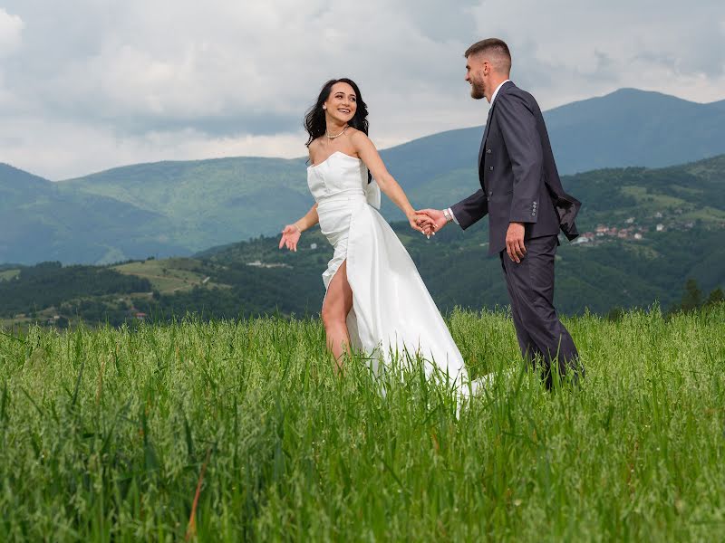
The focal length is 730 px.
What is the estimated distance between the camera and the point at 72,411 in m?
3.55

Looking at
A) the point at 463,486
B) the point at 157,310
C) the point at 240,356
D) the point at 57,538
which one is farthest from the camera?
the point at 157,310

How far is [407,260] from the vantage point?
7.22 meters

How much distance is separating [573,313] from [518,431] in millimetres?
7154

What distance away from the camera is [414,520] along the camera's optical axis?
304 cm

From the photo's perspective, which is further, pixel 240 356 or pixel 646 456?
pixel 240 356

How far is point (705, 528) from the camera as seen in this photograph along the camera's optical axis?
118 inches

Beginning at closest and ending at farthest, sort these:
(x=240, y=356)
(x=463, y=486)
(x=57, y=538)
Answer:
(x=57, y=538) < (x=463, y=486) < (x=240, y=356)

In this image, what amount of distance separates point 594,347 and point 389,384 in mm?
3941

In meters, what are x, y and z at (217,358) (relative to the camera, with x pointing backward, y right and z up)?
(-6.15, -1.22, -0.74)

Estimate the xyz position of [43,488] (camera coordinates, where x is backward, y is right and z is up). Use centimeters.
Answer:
(-326, -143, -97)

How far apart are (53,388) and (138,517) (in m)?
2.10

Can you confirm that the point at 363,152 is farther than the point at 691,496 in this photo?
Yes

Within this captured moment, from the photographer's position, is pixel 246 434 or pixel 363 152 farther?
pixel 363 152

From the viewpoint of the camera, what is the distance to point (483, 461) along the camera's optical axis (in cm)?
390

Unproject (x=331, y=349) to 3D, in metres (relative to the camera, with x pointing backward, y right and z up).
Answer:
(-6.98, -0.30, -0.75)

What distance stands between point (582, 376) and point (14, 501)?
4803 millimetres

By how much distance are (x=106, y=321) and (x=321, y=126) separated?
3614mm

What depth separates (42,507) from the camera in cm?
307

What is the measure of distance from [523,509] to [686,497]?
33.8 inches

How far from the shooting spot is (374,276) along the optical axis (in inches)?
277

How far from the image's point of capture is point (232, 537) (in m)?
3.02

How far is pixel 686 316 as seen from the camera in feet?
35.9
